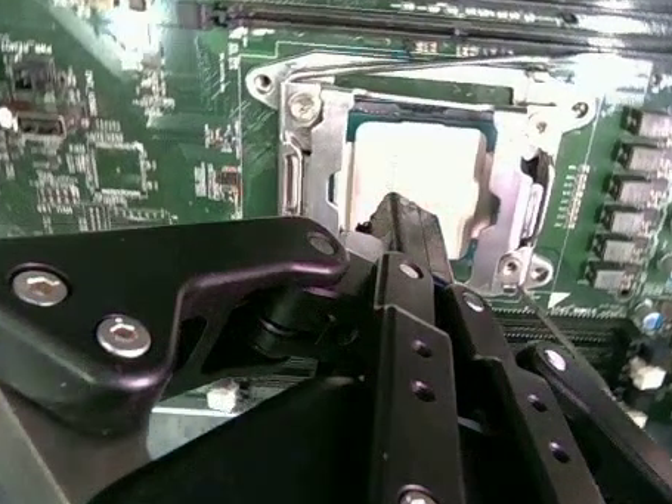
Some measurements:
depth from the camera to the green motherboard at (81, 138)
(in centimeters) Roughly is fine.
about 18 centimeters
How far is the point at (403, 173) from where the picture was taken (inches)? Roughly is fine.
about 7 inches
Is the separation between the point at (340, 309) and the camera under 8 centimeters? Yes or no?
no
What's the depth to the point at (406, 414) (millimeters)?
about 78 millimeters
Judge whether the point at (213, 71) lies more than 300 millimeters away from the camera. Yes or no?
no
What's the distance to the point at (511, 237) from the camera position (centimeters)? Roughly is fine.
about 17 centimeters
